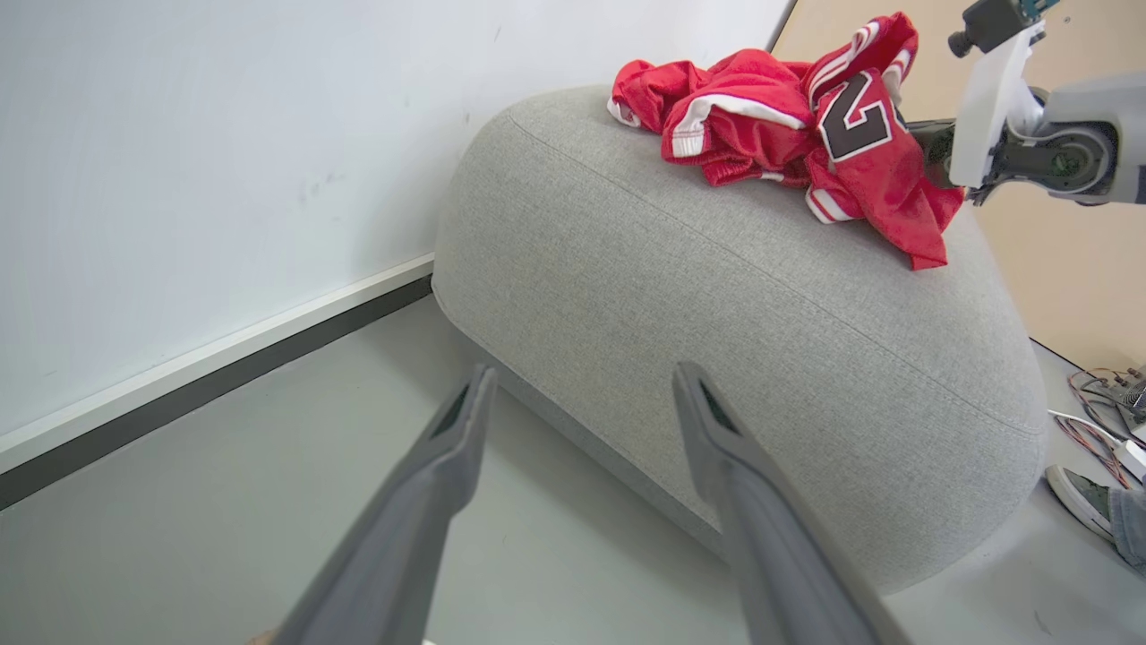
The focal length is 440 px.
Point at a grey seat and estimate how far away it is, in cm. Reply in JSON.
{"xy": [716, 295], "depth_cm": 32.4}
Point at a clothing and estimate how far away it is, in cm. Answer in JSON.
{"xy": [780, 116], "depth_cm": 30.5}
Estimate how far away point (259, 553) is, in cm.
36.5
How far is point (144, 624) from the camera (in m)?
0.305
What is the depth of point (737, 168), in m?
0.335
